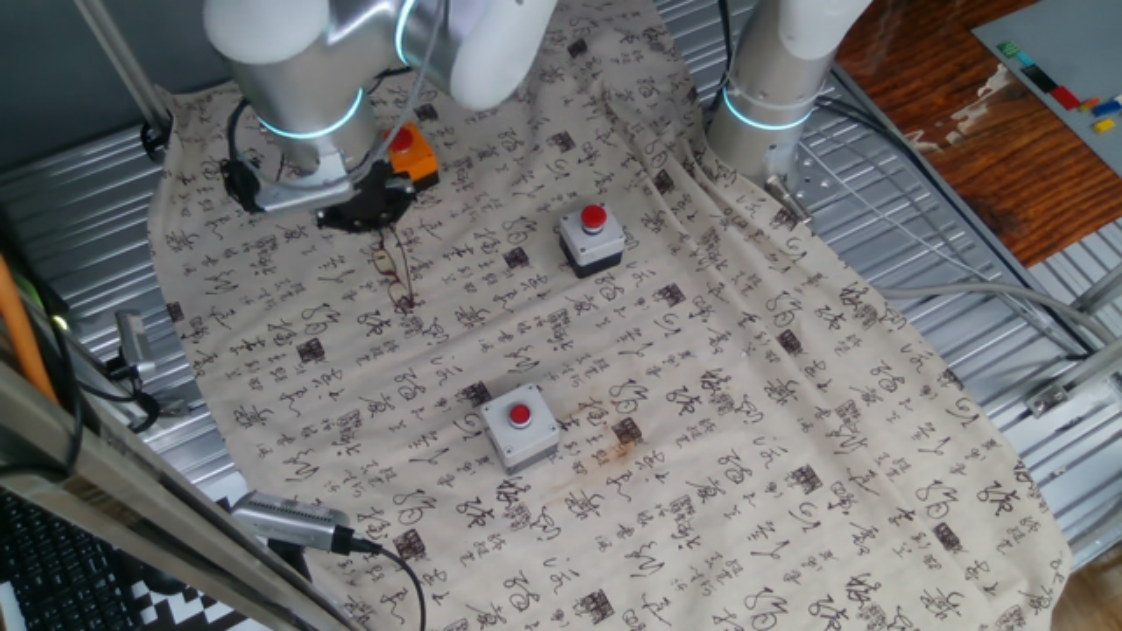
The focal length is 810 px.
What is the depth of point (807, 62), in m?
0.977
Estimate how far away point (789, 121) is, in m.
1.072
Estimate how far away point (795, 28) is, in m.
0.923
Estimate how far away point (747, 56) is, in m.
1.013
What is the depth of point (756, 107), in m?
1.056
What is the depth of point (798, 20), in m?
0.908
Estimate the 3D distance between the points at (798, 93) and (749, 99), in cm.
6.2
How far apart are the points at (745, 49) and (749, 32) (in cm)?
2.2
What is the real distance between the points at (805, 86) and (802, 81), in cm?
1.4
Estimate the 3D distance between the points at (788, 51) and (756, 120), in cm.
12.4
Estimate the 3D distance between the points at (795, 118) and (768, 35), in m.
0.143
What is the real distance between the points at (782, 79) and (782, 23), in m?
0.089
